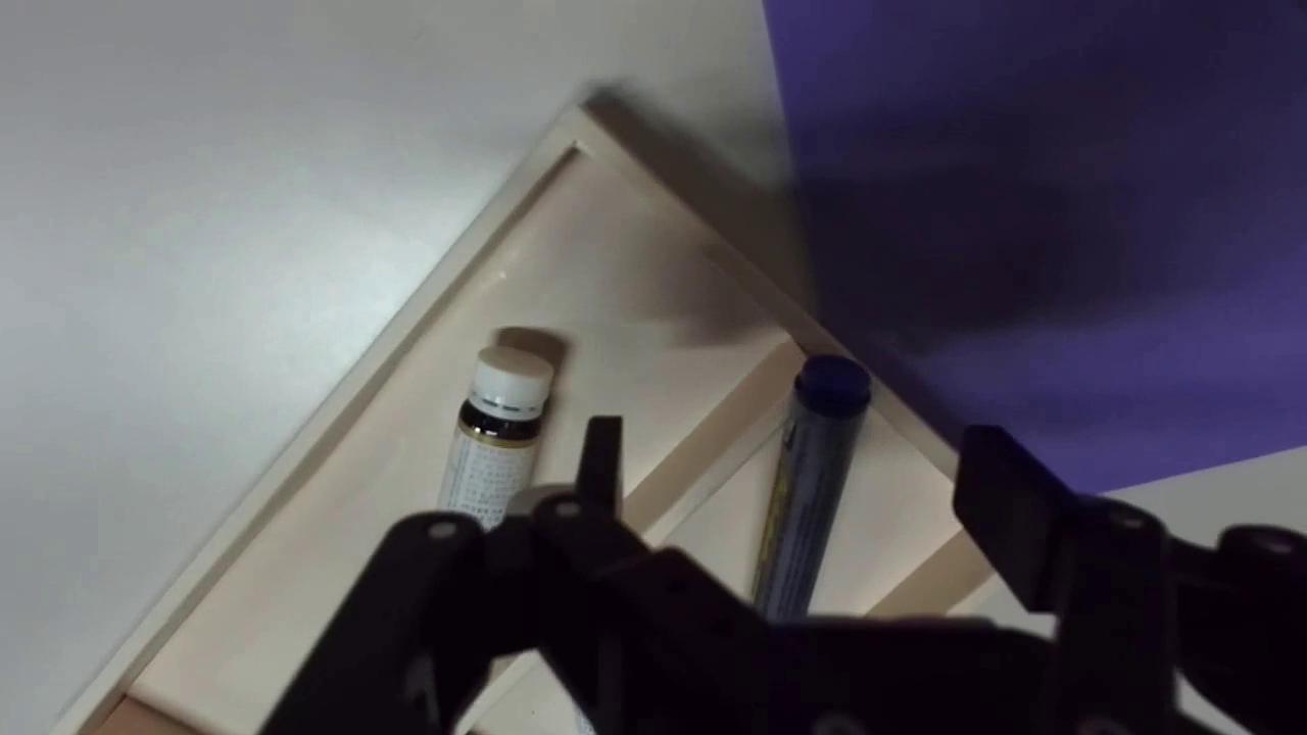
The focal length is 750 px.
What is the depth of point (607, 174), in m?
0.205
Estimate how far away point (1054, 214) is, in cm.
21.3
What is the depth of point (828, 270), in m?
0.216
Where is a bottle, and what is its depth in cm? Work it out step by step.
Location: (492, 452)
Edge pixels: (456, 427), (536, 447)
Apparent span = √((536 − 456)² + (447 − 427)²) = 82 px
True span ≈ 2.3 cm
Depth = focal length × true span ÷ apparent span = 750 × 2.3 ÷ 82 = 21.0 cm
